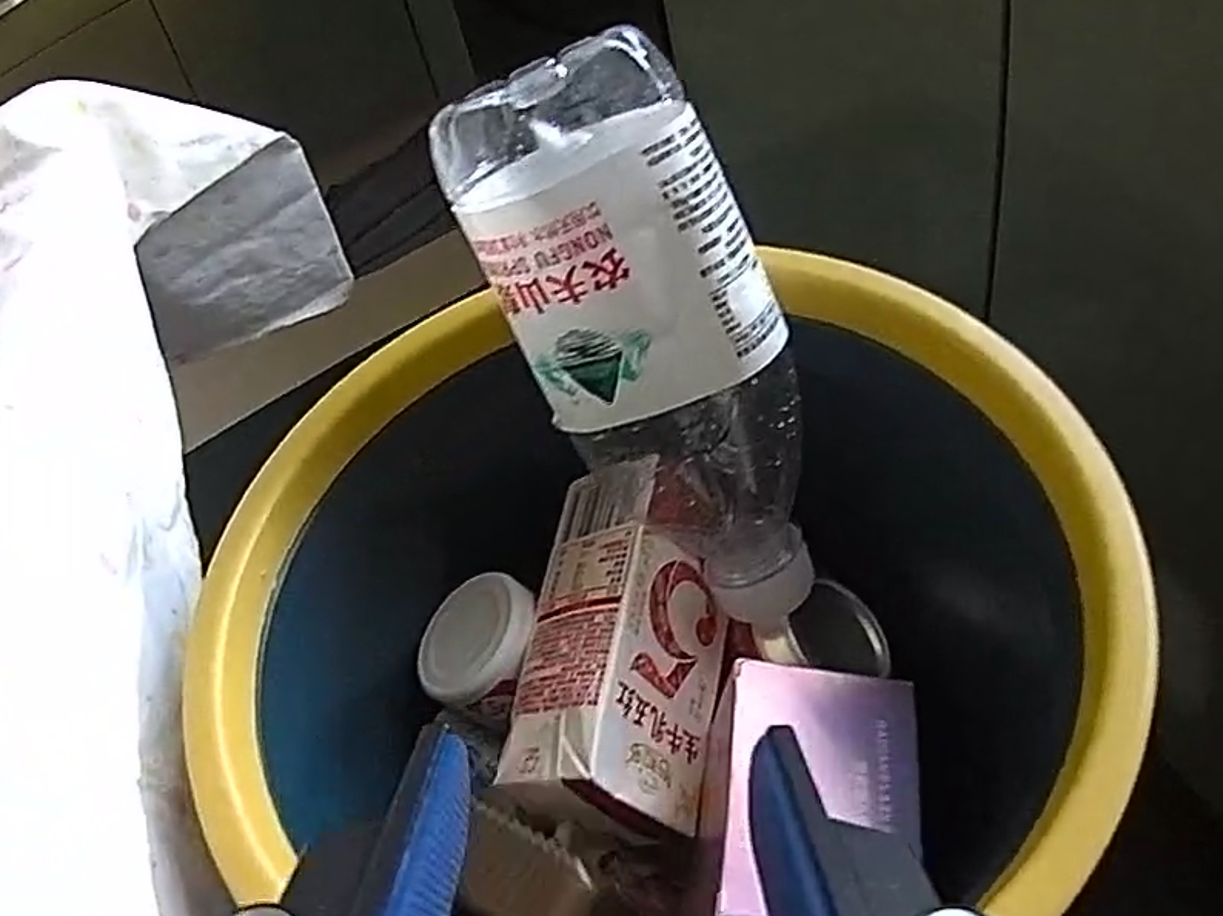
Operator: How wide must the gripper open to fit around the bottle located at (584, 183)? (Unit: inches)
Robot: 2.5 in
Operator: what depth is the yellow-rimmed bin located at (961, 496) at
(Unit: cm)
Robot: 25.1 cm
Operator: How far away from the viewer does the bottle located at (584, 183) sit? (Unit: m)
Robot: 0.208 m
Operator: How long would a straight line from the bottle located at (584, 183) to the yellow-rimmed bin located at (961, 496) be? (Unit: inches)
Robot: 5.2 in
